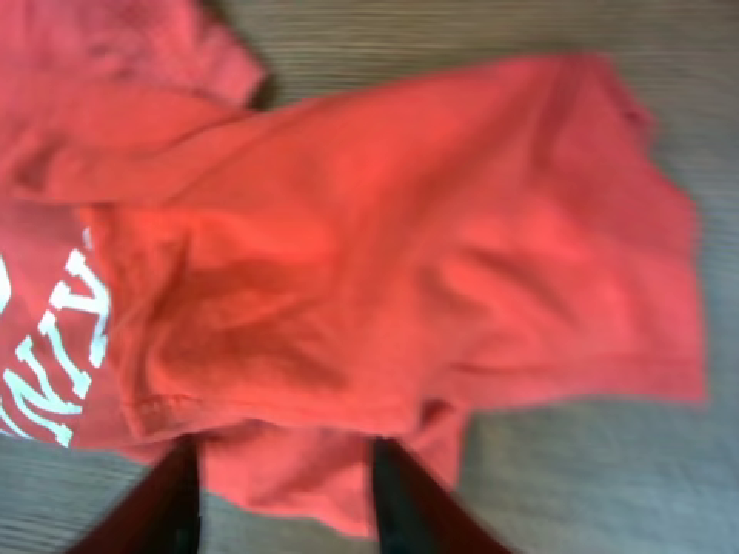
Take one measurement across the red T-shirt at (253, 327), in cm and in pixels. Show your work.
Real size ≈ 14.3 cm
Opposite edges: (248, 507), (259, 114)
Size in pixels = √((259 − 248)² + (507 − 114)²) = 393 px
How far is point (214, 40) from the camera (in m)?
0.179
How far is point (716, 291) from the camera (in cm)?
16.4
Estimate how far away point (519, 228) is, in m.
0.156
